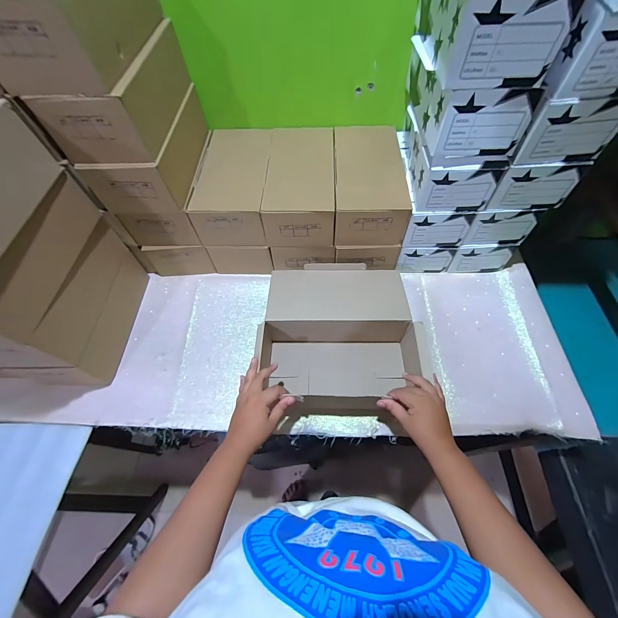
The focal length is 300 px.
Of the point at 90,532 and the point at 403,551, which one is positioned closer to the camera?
the point at 403,551

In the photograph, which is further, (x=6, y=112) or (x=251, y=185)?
(x=251, y=185)

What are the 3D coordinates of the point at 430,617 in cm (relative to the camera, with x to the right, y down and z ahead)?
(6.8, 17.2, 16.6)

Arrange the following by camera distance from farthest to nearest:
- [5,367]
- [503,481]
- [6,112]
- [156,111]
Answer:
1. [503,481]
2. [5,367]
3. [156,111]
4. [6,112]

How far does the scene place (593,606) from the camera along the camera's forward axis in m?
0.525

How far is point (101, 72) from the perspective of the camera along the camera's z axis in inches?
15.03

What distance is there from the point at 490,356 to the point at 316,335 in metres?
0.353

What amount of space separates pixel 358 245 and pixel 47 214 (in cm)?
53.6

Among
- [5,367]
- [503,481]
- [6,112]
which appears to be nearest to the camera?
[6,112]

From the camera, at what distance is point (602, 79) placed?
1.212 feet

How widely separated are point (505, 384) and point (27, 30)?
2.860 ft

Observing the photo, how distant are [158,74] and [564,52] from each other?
585 millimetres

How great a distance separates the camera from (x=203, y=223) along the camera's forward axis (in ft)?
1.918

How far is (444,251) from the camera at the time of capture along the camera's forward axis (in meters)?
0.643

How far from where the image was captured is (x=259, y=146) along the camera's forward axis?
0.651 metres

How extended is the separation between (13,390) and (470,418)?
884 millimetres

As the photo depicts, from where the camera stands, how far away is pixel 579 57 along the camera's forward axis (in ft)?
1.158

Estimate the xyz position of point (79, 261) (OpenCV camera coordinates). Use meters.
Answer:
(-0.401, -0.083, 0.520)

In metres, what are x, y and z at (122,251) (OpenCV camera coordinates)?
(-0.395, -0.122, 0.632)

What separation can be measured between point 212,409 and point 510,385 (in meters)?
0.575

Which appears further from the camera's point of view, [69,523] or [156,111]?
[69,523]

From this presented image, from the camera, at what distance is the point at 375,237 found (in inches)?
23.84

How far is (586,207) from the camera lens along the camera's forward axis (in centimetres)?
81.1
